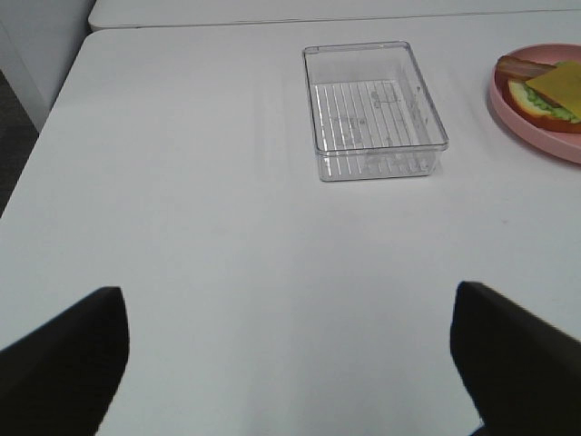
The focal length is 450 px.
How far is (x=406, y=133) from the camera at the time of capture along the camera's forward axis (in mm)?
528

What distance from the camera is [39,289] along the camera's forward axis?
40.1cm

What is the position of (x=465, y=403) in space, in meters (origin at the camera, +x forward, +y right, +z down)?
(0.332, 0.129, 0.151)

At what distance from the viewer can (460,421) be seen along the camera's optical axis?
324 mm

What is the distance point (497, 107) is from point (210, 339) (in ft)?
1.349

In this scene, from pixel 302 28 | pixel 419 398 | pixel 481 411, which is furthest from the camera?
pixel 302 28

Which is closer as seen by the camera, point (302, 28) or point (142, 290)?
point (142, 290)

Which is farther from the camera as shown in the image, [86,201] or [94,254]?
[86,201]

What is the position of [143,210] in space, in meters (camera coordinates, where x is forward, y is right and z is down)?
(0.458, -0.148, 0.012)

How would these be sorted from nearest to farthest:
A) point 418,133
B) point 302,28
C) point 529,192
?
point 529,192 → point 418,133 → point 302,28

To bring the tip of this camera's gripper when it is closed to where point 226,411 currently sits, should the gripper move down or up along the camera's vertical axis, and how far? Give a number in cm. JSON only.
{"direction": "down", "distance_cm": 12.4}

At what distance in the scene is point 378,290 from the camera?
1.294 ft

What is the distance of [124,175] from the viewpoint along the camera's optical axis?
489 mm

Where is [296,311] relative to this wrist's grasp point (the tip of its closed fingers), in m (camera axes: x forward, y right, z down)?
(0.261, 0.007, 0.064)

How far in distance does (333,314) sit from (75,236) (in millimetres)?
259

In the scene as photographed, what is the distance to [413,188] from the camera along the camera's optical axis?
1.548 ft

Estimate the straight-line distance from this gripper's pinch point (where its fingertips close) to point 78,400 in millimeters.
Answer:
52

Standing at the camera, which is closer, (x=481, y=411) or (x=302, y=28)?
(x=481, y=411)

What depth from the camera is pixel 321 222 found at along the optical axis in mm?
444

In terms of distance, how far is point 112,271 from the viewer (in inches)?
16.19

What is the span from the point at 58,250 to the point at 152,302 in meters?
0.115

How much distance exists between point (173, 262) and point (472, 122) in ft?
1.241

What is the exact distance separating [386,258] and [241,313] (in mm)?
142

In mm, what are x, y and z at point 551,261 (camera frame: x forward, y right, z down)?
(411, 239, 57)

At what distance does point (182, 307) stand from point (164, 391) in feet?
0.225

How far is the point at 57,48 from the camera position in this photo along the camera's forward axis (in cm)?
61.0

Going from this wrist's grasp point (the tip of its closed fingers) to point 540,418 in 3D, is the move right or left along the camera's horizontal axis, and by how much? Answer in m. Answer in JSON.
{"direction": "right", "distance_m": 0.047}
